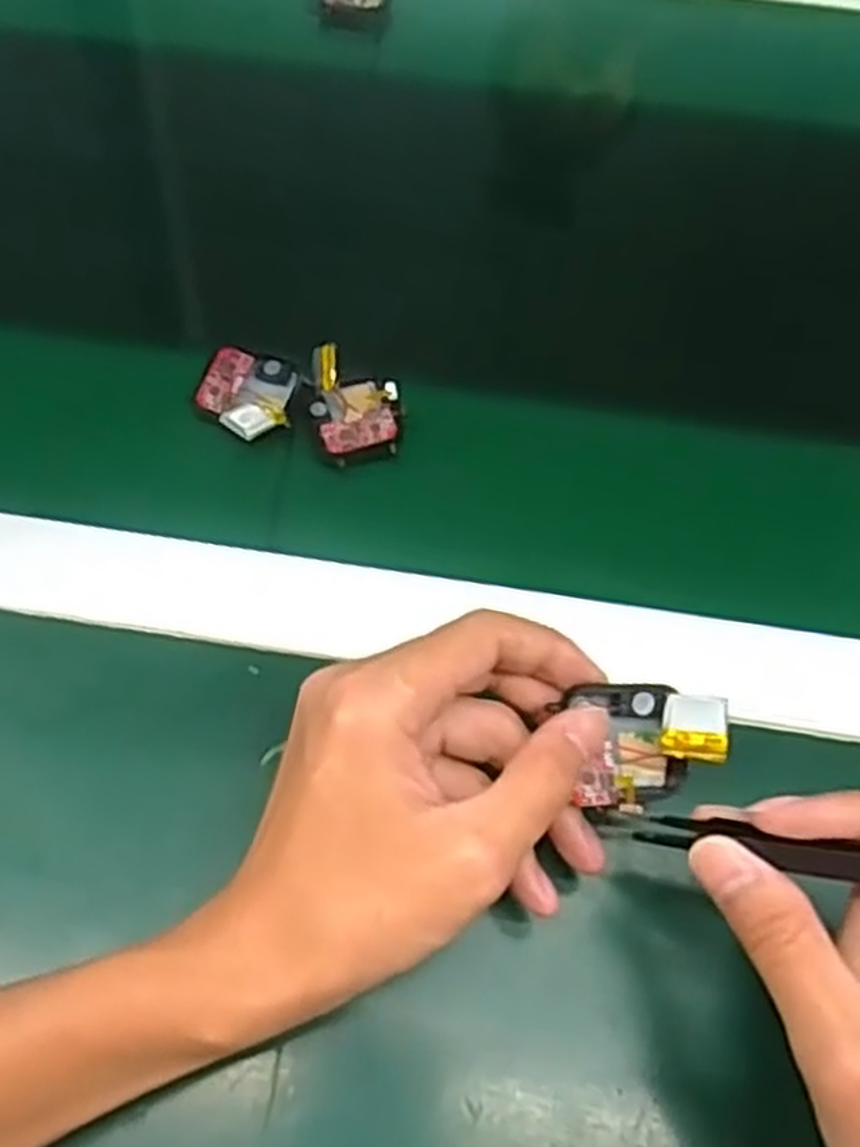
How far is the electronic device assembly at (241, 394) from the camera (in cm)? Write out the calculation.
Opposite edges: (195, 390), (290, 422)
Real span ≈ 4.2 cm
Span in pixels = √((290 - 195)² + (422 - 390)²) = 100 px
Focal length ≈ 1000 px
Distance = focal length · real span / span in pixels = 1000 · 4.2 / 100 = 42.0 cm
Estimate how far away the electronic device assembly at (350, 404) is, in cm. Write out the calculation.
Opposite edges: (335, 342), (335, 464)
Real span ≈ 5.1 cm
Span in pixels = 464 - 342 = 122 px
Distance = focal length · real span / span in pixels = 1000 · 5.1 / 122 = 41.8 cm
